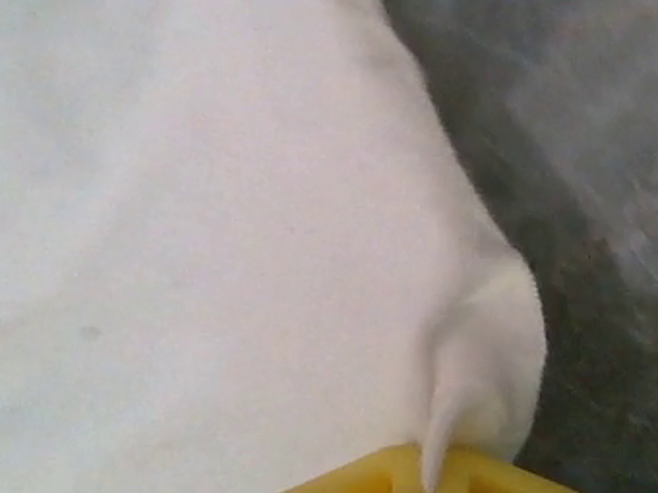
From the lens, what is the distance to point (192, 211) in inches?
6.50

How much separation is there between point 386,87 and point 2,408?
4.88 inches

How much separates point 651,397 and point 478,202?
0.042m

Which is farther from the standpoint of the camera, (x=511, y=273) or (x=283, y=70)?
(x=283, y=70)

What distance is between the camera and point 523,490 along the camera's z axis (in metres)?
0.077

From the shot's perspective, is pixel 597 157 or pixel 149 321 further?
pixel 149 321

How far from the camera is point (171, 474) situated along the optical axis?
16.9cm

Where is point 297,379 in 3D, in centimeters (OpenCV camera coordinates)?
(-0.6, 2.6, 15.2)

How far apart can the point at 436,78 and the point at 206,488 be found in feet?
0.317

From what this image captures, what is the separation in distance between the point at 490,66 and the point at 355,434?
72 mm

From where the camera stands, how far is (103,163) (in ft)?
0.580

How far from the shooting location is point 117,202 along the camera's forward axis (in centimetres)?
17.5

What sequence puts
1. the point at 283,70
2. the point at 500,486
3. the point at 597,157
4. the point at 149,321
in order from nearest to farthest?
the point at 500,486 → the point at 597,157 → the point at 283,70 → the point at 149,321

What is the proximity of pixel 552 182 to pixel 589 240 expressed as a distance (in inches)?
0.45

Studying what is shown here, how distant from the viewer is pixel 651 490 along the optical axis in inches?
4.64

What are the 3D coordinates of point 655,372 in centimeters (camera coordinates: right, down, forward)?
(5.2, 2.0, 11.6)

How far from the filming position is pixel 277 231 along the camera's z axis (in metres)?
0.154

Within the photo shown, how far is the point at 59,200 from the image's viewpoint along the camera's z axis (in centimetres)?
18.4

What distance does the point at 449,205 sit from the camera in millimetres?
127

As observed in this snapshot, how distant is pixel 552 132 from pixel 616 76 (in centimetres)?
1.4

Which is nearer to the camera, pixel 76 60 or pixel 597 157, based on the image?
pixel 597 157

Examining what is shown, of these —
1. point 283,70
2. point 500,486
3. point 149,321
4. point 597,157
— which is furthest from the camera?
point 149,321

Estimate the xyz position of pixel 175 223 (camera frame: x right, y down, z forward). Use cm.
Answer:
(-3.2, -0.5, 16.8)
